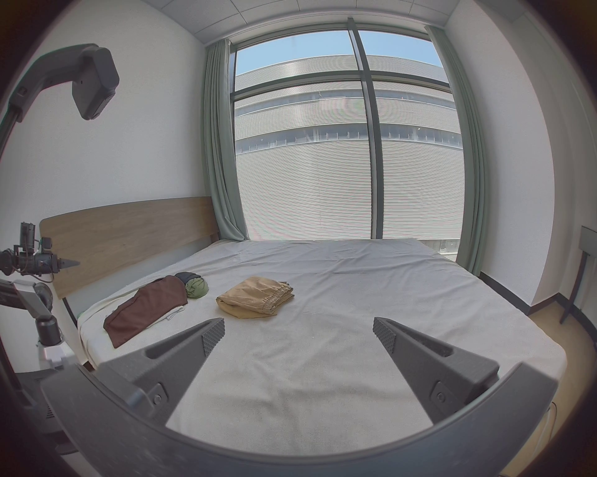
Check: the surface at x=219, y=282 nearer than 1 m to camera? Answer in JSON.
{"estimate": true}

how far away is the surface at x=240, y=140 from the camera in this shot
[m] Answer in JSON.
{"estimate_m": 1.49}

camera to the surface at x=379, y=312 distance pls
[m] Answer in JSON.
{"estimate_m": 0.48}

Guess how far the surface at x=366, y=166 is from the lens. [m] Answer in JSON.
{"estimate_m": 1.38}

